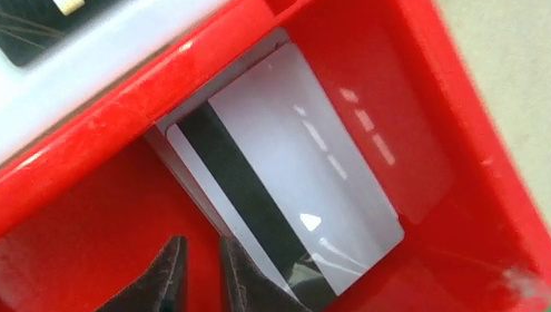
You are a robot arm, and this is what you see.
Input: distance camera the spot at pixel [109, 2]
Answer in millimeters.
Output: The depth is 162 mm.
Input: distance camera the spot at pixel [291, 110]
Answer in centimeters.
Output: I'd say 16.7 cm.
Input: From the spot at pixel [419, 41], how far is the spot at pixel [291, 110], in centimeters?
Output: Roughly 5.4 cm in a straight line.
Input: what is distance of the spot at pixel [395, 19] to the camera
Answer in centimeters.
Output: Depth: 12.4 cm.
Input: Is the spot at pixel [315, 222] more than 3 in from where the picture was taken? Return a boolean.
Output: True
